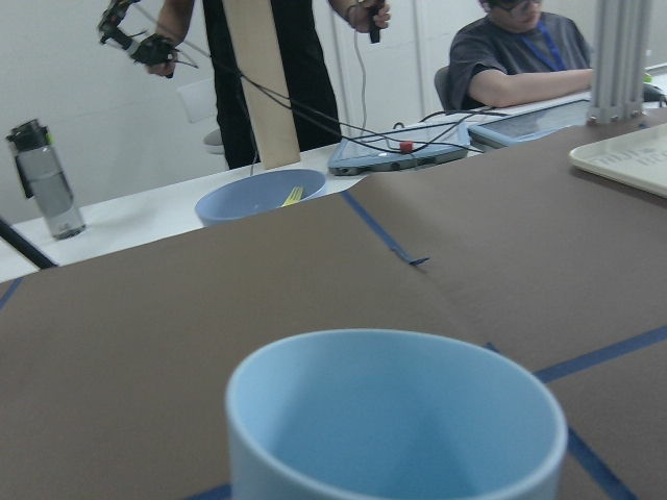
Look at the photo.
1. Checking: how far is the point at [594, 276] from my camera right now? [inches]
It's 14.1 inches away.
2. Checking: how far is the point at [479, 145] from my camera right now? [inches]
It's 39.8 inches away.
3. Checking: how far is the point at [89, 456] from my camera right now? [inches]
It's 11.4 inches away.
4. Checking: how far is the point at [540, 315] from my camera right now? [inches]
It's 13.0 inches away.
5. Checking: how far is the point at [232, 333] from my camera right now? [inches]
It's 15.0 inches away.
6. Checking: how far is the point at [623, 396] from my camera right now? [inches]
It's 10.1 inches away.
